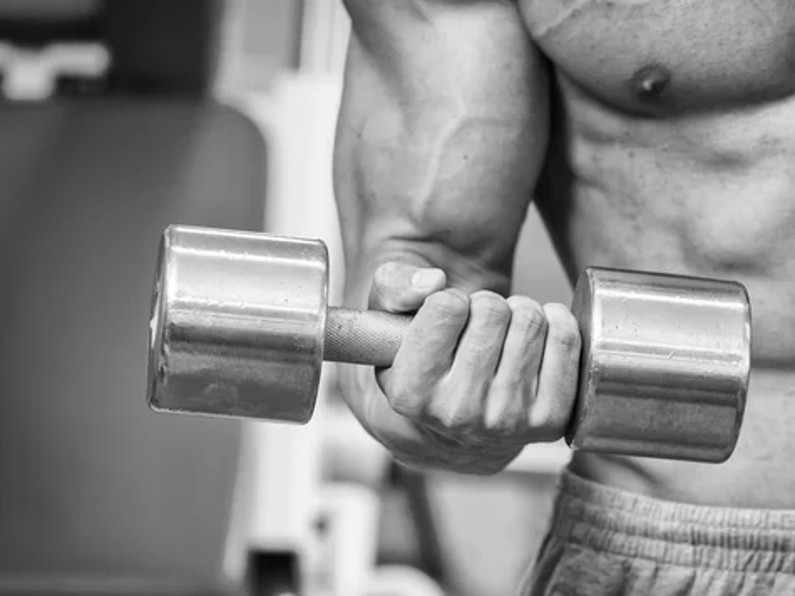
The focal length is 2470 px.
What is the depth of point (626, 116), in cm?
135.2
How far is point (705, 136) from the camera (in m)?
1.34
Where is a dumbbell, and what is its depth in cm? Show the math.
Location: (288, 332)
Edges: (153, 317), (745, 372)
Size in pixels = √((745 - 153)² + (372 - 317)²) = 595 px
Real size ≈ 27.5 cm
Distance = focal length × real size / size in pixels = 2470 × 27.5 / 595 = 114.2 cm
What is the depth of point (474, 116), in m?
1.35
